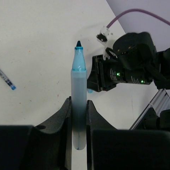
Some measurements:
Say the depth of the light blue marker at (79, 81). Use a full sentence. The estimated depth of the light blue marker at (79, 81) from the camera is 4.6 inches.
Checking: how far is the spot at pixel (61, 49) from my camera right now? Use a full sentence. Along the camera's viewing axis, the spot at pixel (61, 49) is 18.1 inches out.
From the camera, how far is the spot at pixel (153, 109)? Use a full sentence. Looking through the camera, the spot at pixel (153, 109) is about 24.9 inches away.
